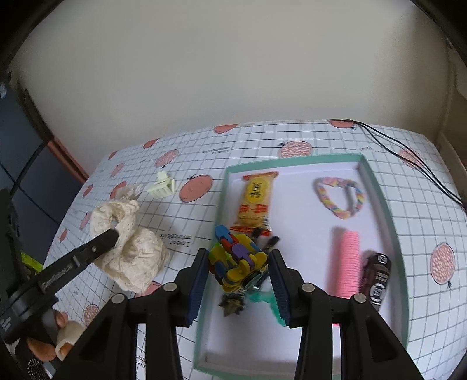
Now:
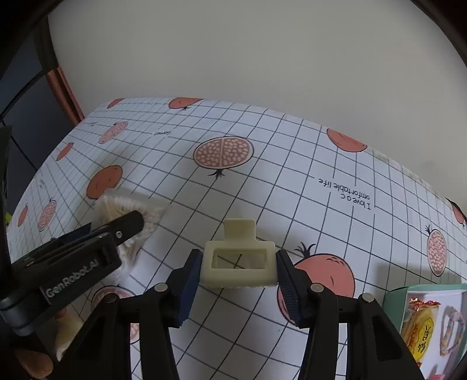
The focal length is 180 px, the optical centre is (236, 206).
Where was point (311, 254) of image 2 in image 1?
[193, 177]
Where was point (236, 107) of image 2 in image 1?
[174, 136]
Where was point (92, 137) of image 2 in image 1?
[105, 176]
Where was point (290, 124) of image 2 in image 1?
[196, 134]
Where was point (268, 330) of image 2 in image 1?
[175, 206]
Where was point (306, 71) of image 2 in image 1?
[197, 103]
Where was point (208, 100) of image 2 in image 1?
[162, 138]
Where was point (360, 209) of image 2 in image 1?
[220, 154]
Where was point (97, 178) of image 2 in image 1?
[114, 190]
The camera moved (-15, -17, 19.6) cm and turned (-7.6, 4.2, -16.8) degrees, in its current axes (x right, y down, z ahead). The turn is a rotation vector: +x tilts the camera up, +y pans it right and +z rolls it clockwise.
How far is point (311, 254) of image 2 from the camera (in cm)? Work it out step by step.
Same point in image 1: (193, 177)
Lens distortion: too large to triangulate
Estimated depth ≈ 14.0 cm
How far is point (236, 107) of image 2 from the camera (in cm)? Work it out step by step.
Same point in image 1: (174, 136)
Lens distortion: too large to triangulate
Estimated depth ≈ 26.2 cm
